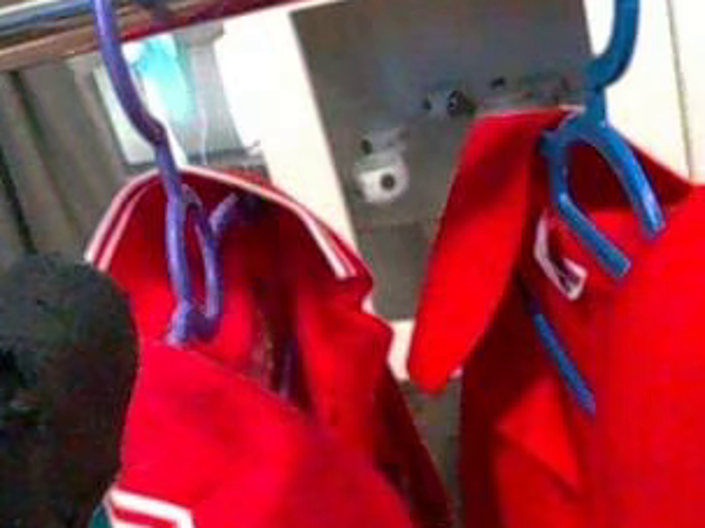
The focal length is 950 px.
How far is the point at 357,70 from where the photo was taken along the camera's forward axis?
84.4cm

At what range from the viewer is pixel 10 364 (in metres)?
0.077

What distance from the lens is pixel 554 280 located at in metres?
0.281

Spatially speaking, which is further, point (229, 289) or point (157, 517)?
point (229, 289)

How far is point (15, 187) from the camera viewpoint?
1.221 m

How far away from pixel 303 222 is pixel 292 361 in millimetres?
48

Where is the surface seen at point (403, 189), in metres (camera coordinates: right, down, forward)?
(0.048, -0.070, 0.885)

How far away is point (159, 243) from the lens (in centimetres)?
32.5

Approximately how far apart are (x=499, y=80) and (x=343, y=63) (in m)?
0.168

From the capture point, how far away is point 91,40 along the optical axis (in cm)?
23.1

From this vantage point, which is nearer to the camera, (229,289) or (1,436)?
(1,436)

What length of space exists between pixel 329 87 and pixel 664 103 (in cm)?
28.2

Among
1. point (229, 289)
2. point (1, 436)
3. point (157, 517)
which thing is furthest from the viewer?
point (229, 289)

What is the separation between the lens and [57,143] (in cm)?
118.7

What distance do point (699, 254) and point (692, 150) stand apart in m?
0.570

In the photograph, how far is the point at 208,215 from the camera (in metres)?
0.307

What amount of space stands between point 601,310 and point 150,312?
0.482 ft

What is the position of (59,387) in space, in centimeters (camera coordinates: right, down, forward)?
(-2.5, 1.1, 8.1)

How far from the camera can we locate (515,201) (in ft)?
0.950

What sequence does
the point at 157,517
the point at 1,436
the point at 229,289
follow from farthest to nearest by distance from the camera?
the point at 229,289, the point at 157,517, the point at 1,436

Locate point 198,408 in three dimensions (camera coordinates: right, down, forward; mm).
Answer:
(-36, 33, 221)

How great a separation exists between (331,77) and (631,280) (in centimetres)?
62.5
